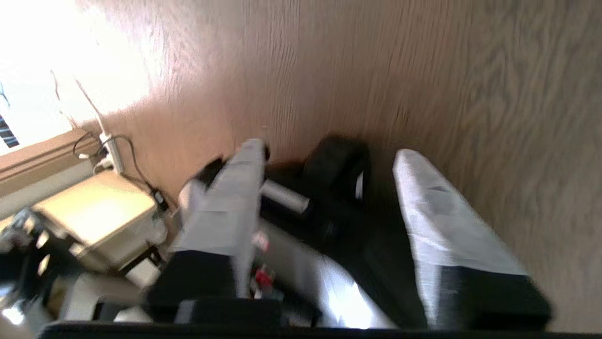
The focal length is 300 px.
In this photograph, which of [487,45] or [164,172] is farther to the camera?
[164,172]

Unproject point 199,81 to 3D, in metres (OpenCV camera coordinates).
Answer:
(-0.235, -0.201, 0.688)

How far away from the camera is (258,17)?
0.51 meters

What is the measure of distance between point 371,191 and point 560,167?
274mm

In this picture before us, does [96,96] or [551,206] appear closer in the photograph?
[551,206]

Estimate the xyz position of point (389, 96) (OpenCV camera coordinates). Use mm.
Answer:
(128, -108, 446)

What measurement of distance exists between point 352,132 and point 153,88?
59.3 cm

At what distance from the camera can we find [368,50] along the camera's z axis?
0.43 metres

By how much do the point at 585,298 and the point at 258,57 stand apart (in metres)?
0.63

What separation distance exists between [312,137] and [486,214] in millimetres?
315

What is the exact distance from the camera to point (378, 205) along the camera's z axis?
566 mm

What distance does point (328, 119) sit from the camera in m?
0.53

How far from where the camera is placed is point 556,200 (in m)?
0.38

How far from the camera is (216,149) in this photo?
31.19 inches

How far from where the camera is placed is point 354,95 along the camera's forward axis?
18.91 inches

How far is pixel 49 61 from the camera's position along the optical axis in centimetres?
118.5

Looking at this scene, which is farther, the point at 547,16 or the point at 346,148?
the point at 346,148

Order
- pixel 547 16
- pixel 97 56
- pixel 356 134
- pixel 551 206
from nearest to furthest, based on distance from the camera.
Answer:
pixel 547 16 < pixel 551 206 < pixel 356 134 < pixel 97 56

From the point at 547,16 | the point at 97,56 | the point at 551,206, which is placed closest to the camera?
the point at 547,16

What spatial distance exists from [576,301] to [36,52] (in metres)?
1.79

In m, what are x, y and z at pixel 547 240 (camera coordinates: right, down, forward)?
(0.341, 0.099, 0.417)

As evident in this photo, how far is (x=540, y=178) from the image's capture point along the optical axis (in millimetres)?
381

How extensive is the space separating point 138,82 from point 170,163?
0.27 meters
